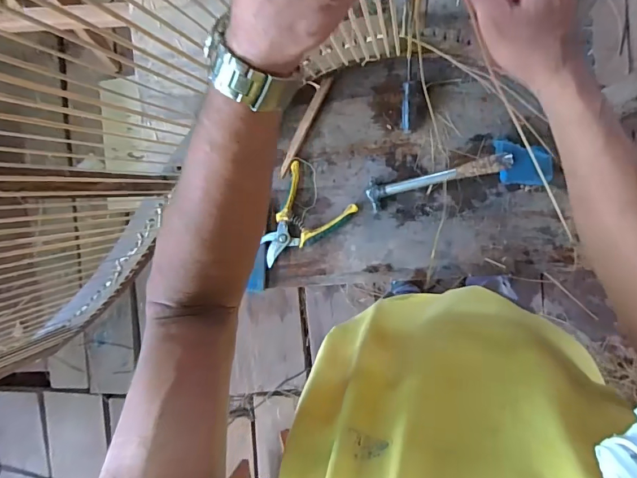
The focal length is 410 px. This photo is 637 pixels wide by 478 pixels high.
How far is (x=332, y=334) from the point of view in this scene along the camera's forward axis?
1.728 feet

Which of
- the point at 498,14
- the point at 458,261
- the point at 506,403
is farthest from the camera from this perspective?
the point at 458,261

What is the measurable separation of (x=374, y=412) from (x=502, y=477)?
99 millimetres

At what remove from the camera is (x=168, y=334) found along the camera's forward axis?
321mm

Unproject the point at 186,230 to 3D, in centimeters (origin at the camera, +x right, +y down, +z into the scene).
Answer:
(-9.5, -0.7, 31.1)

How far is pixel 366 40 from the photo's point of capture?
0.620 m

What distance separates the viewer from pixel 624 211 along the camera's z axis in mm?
306

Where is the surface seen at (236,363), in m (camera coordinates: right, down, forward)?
(-0.287, 0.439, 1.517)

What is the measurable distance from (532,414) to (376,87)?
574 mm

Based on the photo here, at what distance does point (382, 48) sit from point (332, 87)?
118mm

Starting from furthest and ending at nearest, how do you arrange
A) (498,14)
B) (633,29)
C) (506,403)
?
(633,29) > (498,14) > (506,403)

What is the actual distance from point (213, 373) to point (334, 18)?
0.801 ft

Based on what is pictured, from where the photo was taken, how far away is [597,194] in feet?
1.038

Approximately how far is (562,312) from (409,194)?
0.886 metres

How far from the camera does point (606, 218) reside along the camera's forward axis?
317 millimetres

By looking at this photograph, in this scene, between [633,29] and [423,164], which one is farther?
[633,29]

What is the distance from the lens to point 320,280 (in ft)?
2.466

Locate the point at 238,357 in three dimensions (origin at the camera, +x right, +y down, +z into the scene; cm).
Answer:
(-27.9, 42.1, 151.5)

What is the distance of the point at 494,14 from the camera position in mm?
314

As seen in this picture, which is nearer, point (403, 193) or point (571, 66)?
point (571, 66)

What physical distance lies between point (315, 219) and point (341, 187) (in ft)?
0.241

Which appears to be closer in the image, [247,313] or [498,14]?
[498,14]

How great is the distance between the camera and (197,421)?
0.272 meters
